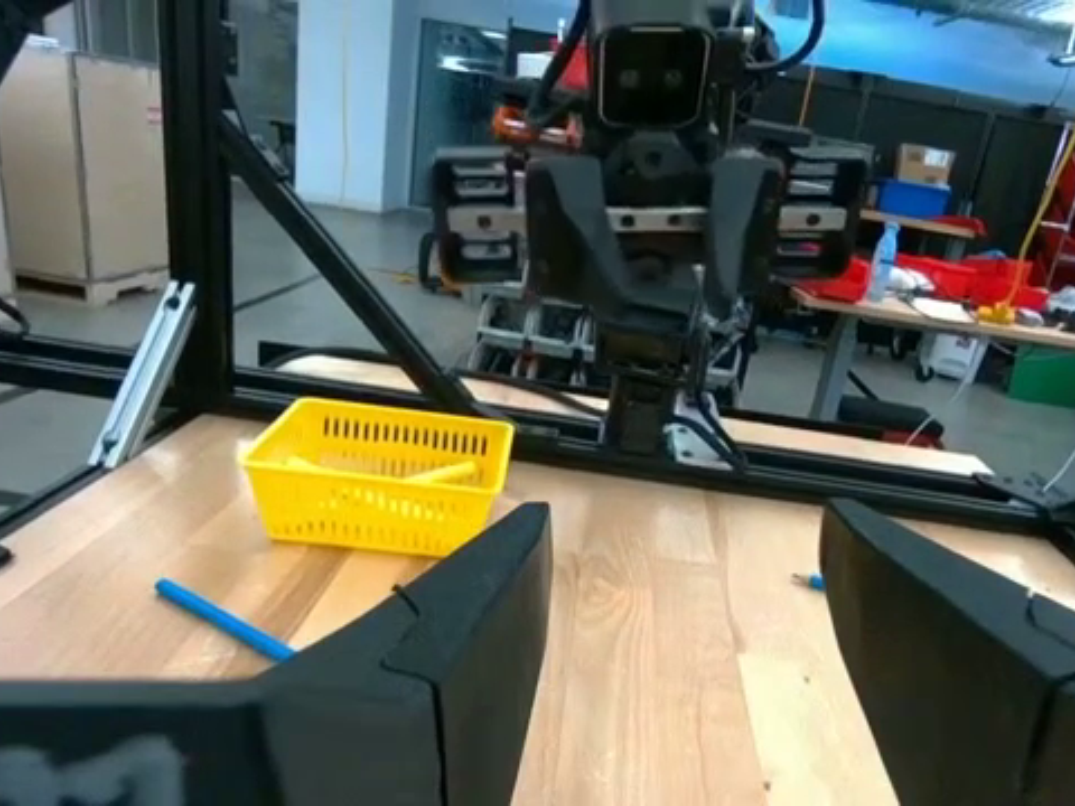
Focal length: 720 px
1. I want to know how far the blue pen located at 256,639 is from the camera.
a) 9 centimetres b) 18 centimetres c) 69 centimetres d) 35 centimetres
d
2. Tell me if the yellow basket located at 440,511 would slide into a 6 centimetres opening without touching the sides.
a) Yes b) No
b
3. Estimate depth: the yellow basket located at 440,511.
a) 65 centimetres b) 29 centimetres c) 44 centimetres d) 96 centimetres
c
